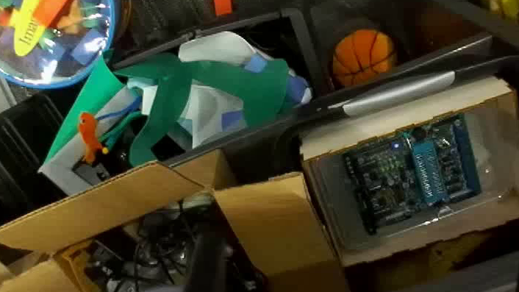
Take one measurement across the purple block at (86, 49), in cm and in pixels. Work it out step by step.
True size ≈ 7.0 cm
Edge pixels: (77, 60), (101, 33)
Apparent size = √((101 − 77)² + (60 − 33)²) = 36 px
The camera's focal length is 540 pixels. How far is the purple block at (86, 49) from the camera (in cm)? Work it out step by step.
Depth = focal length × true size / apparent size = 540 × 7.0 / 36 = 105.0 cm
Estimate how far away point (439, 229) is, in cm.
55.4
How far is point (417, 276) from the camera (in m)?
0.590
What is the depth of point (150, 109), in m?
0.882
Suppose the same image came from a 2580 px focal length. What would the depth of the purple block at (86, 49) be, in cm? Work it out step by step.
Depth = focal length × true size / apparent size = 2580 × 7.0 / 36 = 501.7 cm
